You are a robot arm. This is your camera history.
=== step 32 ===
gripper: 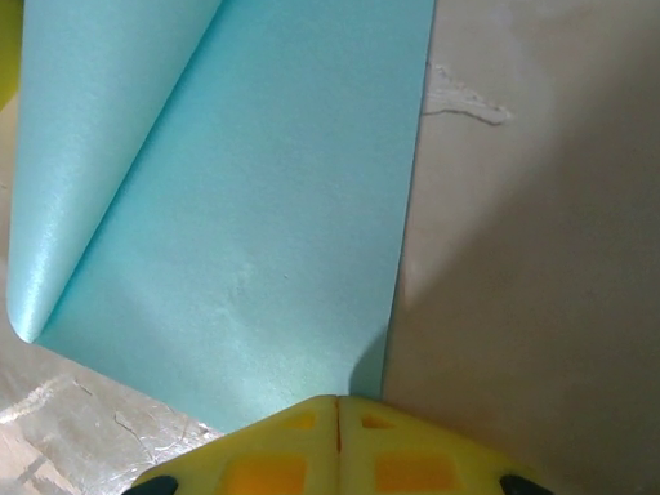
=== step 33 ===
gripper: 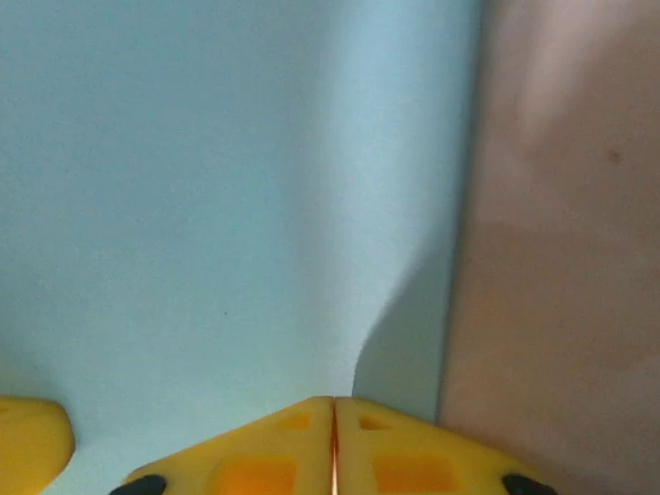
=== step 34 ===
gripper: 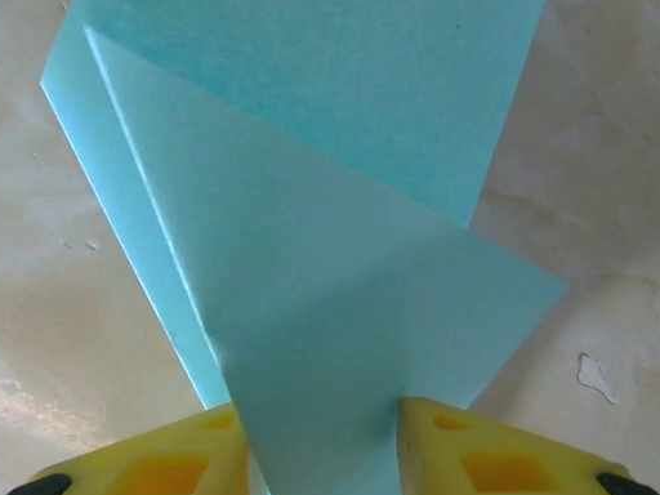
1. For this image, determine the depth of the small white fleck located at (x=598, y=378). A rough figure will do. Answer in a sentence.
The photo places the small white fleck located at (x=598, y=378) at a depth of 0.13 meters.
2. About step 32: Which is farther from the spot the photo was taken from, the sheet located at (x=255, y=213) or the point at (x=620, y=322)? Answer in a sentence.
Between the sheet located at (x=255, y=213) and the point at (x=620, y=322), the object deeper in the scene is the sheet located at (x=255, y=213).
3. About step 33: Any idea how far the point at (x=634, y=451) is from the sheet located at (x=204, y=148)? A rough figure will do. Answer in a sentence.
From the point at (x=634, y=451) to the sheet located at (x=204, y=148) it is 0.08 meters.
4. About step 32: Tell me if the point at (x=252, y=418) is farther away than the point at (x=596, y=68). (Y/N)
Y.
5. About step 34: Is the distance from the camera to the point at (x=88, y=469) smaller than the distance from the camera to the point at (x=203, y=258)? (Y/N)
Y.
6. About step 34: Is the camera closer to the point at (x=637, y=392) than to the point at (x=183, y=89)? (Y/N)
N.
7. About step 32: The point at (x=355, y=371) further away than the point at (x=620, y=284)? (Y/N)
Y.
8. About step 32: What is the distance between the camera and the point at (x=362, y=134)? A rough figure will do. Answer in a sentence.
The point at (x=362, y=134) sits 0.07 meters from the camera.
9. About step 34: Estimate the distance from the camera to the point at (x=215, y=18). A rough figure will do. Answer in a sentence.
The point at (x=215, y=18) is at a depth of 0.10 meters.
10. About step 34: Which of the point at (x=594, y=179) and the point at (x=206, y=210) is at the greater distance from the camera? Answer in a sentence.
Out of the point at (x=594, y=179) and the point at (x=206, y=210), the one further from the camera is the point at (x=594, y=179).
